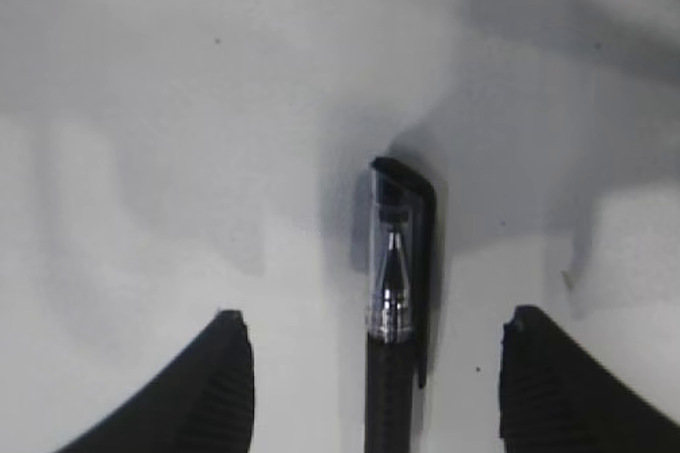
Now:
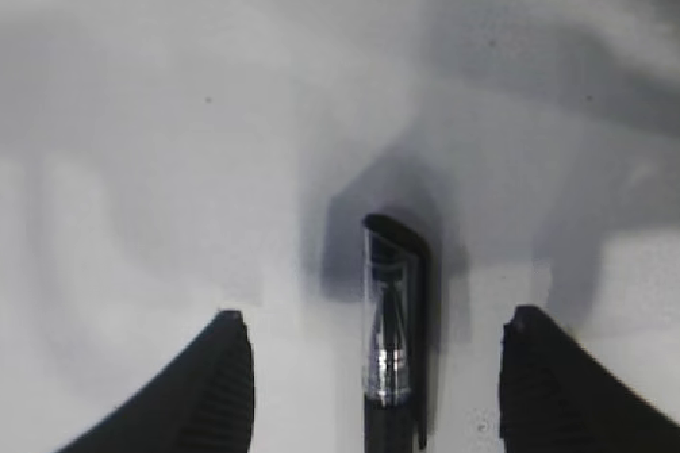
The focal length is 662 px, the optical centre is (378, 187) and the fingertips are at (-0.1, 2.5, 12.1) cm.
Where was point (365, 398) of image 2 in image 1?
[368, 335]
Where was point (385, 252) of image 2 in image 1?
[393, 194]
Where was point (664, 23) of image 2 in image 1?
out of view
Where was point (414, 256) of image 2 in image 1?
[420, 199]
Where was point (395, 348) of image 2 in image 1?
[399, 288]
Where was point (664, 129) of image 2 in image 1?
[668, 80]
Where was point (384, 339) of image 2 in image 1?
[388, 279]
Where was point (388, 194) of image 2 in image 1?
[396, 138]
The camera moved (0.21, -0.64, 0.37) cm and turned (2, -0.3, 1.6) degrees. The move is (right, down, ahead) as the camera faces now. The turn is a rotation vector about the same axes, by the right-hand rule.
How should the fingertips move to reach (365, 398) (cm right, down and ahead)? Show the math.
In image 1: (368, 335)
Lens distortion: small
Without the rotation = (368, 335) rotated by (-2, 0.3, -1.6) degrees = (376, 360)
Disparity in y = 360 - 398 = -38 px
Pixels from centre = 360 - 187 = 173 px
Depth = (focal length · move down - pixels from centre · move ahead) / disparity = (662 · (-0.64) - 173 · 0.37) / (-38) = (-423.68 - 64.01) / (-38) = -487.69 / (-38) = 12.8 cm
Right of the camera = (x - centre x) · depth / focal length = (365 - 378) · 12.8 / 662 = -0.3 cm
Down from the camera = (y - centre y) · depth / focal length = (398 - 187) · 12.8 / 662 = 4.1 cm
From the fingertips = (right, down, depth) - fingertips = (-0.3, 4.1, 12.8) - (-0.1, 2.5, 12.1) = (-0.2, 1.6, 0.7) cm
Between the fingers? maybe
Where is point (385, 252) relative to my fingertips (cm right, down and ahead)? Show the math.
In image 1: (393, 194)
Lens distortion: small
Without the rotation = (393, 194) rotated by (-2, 0.3, -1.6) degrees = (397, 217)
Disparity in y = 217 - 252 = -35 px
Pixels from centre = 217 - 187 = 30 px
Depth = (focal length · move down - pixels from centre · move ahead) / disparity = (662 · (-0.64) - 30 · 0.37) / (-35) = (-423.68 - 11.1) / (-35) = -434.78 / (-35) = 12.4 cm
Right of the camera = (x - centre x) · depth / focal length = (385 - 378) · 12.4 / 662 = 0.1 cm
Down from the camera = (y - centre y) · depth / focal length = (252 - 187) · 12.4 / 662 = 1.2 cm
From the fingertips = (right, down, depth) - fingertips = (0.1, 1.2, 12.4) - (-0.1, 2.5, 12.1) = (0.2, -1.3, 0.3) cm
Between the fingers? maybe
